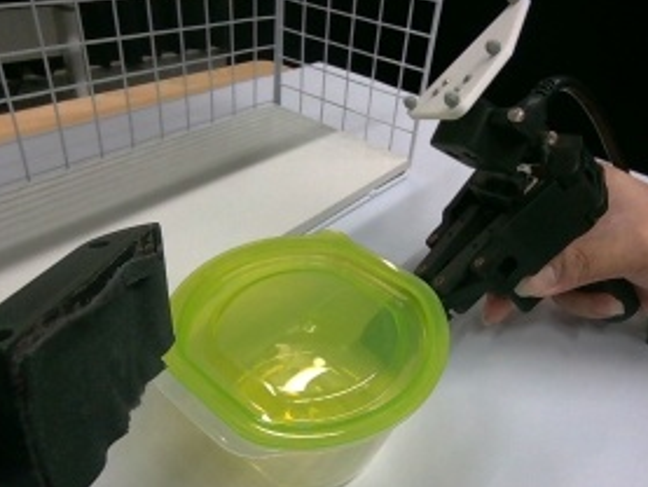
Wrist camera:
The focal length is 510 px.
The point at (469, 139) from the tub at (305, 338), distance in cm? 11.0 cm
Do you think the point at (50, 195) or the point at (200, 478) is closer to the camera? The point at (200, 478)
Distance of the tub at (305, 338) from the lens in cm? 19.1 cm
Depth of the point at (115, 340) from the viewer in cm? 8.0 cm
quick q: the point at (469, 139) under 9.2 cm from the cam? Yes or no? No
